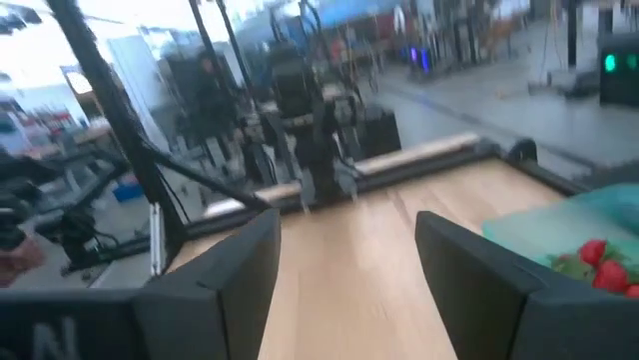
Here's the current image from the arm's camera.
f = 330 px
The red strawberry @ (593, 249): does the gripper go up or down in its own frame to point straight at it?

down

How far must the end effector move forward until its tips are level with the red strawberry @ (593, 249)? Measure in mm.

213 mm

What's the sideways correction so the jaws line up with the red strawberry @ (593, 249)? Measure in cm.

right by 29.3 cm

